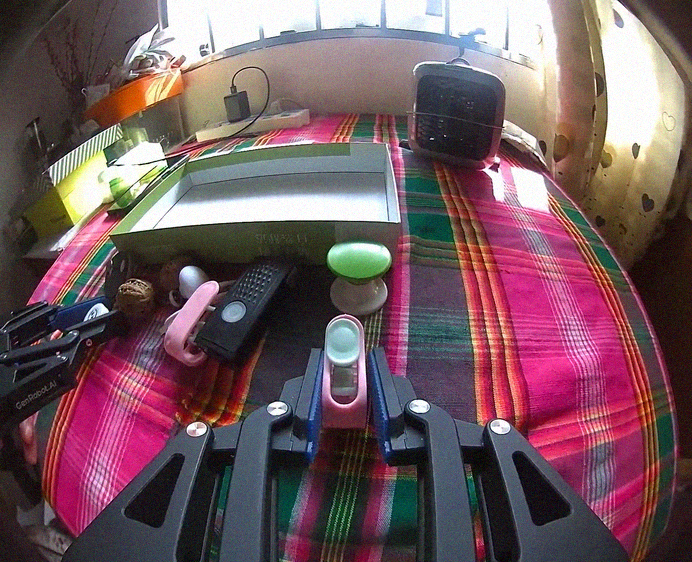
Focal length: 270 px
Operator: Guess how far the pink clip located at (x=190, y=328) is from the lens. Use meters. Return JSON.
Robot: {"answer_m": 0.118}
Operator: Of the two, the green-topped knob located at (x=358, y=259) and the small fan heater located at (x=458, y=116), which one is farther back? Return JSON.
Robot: {"answer": "small fan heater"}
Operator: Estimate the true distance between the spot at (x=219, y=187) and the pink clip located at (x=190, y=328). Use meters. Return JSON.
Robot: {"answer_m": 0.216}
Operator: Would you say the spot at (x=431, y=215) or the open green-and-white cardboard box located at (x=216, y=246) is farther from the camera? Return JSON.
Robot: {"answer": "spot at (x=431, y=215)"}
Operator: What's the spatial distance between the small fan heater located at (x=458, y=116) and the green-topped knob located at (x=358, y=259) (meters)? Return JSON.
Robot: {"answer_m": 0.243}
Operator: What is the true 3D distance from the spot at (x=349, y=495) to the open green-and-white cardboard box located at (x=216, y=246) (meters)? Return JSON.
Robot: {"answer_m": 0.166}
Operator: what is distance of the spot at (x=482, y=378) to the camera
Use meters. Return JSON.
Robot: {"answer_m": 0.118}
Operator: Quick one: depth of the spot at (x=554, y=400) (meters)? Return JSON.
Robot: {"answer_m": 0.101}
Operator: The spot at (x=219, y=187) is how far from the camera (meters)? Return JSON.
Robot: {"answer_m": 0.269}
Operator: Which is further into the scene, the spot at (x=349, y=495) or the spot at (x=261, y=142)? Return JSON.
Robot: {"answer": "spot at (x=261, y=142)"}
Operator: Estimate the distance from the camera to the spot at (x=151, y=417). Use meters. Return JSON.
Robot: {"answer_m": 0.105}
